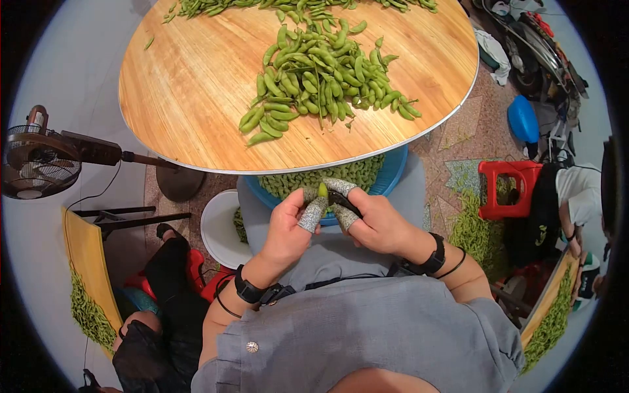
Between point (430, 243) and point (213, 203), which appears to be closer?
point (430, 243)

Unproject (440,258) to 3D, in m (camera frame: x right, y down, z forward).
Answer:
(0.189, 0.103, 0.237)

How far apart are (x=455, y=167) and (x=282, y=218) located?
1221 mm

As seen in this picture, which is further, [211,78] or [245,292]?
[211,78]

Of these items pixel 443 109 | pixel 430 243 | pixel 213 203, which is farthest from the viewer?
pixel 213 203

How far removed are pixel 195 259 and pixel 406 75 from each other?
128.9 cm

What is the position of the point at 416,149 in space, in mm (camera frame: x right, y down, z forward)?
(605, -221, 1039)

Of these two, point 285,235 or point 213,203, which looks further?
point 213,203

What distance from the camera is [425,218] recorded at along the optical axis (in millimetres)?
1043

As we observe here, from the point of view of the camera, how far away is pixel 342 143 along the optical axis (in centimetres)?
30.2

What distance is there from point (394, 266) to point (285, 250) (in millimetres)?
184

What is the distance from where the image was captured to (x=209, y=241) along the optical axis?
2.362 feet

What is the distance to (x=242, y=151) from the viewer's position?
0.999 ft

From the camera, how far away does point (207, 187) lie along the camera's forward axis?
1076 mm

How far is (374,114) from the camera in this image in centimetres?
29.9

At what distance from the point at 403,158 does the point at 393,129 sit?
0.540 ft

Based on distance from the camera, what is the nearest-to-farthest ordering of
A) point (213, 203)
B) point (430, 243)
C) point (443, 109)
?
point (430, 243) → point (443, 109) → point (213, 203)

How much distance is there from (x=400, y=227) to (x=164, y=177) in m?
1.356

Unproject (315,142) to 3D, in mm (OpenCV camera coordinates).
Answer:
(6, -69, 302)

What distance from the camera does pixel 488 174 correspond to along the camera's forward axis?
92.3cm

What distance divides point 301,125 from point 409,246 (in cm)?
23.7

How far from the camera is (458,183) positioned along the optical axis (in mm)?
1023

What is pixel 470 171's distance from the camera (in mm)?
1020
